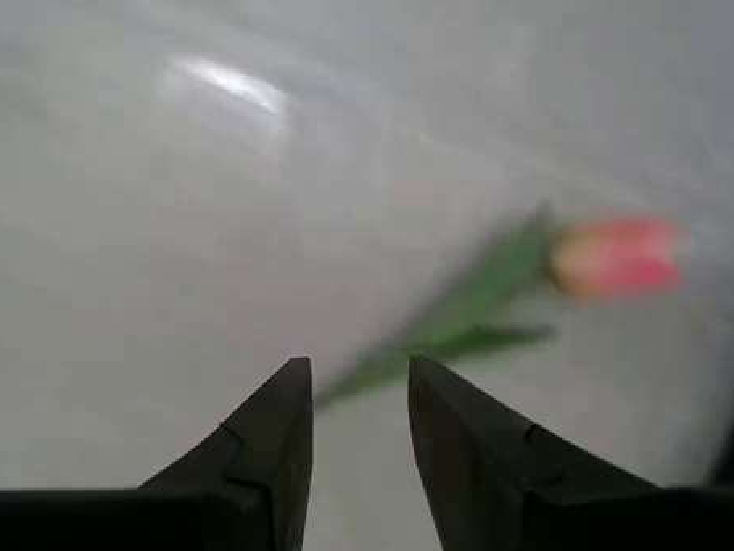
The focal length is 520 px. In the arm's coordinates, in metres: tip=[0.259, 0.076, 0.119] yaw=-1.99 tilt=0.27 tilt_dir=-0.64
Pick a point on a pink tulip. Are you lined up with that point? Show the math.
Pink tulip: at (614, 260)
Going straight down, the gripper lands at: (319, 308)
Offset right in the picture: about 0.121 m
Offset up in the picture: about 0.022 m
Picture right, in the arm's axes = (cos(yaw), sin(yaw)) = (cos(-1.99), sin(-1.99)) = (-0.407, -0.913)
Picture up, in the arm's axes = (-sin(yaw), cos(yaw)) = (0.913, -0.407)
Move = offset right * picture right + offset up * picture up = 0.121 * (-0.407, -0.913) + 0.022 * (0.913, -0.407) = (-0.029, -0.119) m
Target = tip + move = (0.259, 0.076) + (-0.029, -0.119) = (0.230, -0.043) m
Distance to move = sqrt((-0.029)^2 + (-0.119)^2) = 0.122 m
Lined up (within 0.02 m)? 0.122 >= 0.02, so no
